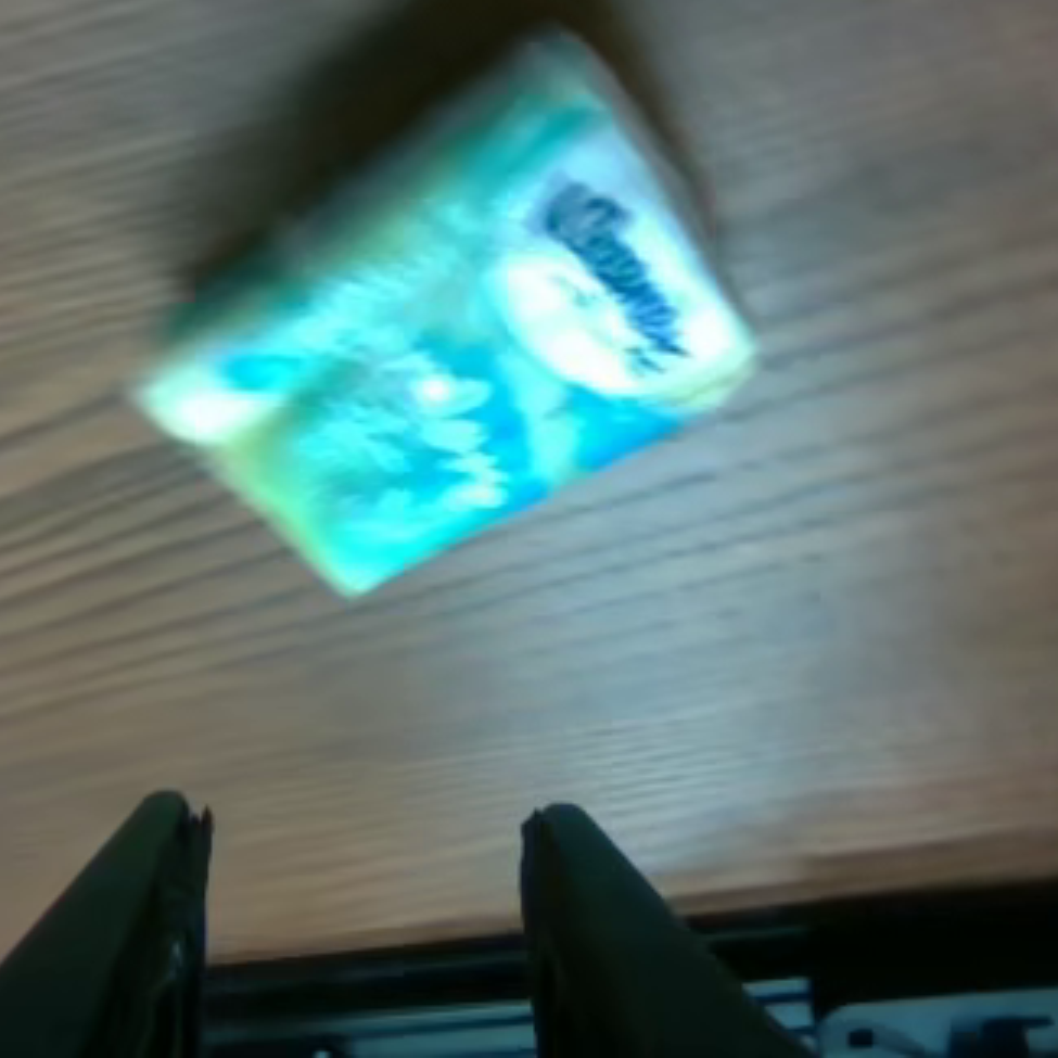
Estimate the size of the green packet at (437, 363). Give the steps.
True size ≈ 7.3 cm
Endpoints: (250, 505), (677, 183)
Apparent size = sqrt((677 - 250)^2 + (505 - 183)^2) = 535 px
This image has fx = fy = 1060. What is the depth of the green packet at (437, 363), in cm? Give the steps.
Depth = focal length * true size / apparent size = 1060 * 7.3 / 535 = 14.5 cm
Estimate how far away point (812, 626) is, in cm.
20.9
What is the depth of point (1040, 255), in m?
0.157
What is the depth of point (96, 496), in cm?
20.1
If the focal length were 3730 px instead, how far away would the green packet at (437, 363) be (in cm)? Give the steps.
Depth = focal length * true size / apparent size = 3730 * 7.3 / 535 = 50.9 cm
